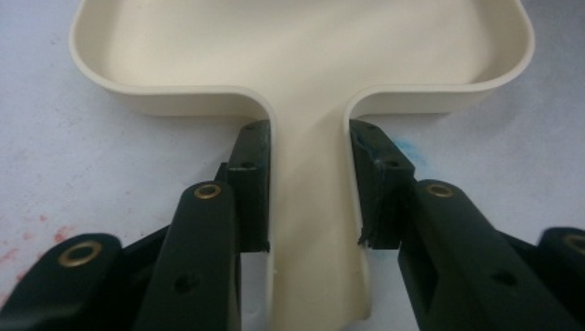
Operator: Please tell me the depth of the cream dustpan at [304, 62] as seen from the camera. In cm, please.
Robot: About 12.2 centimetres.
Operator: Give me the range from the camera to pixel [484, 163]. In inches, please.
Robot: About 4.9 inches.
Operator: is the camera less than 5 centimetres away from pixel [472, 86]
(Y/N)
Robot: N.
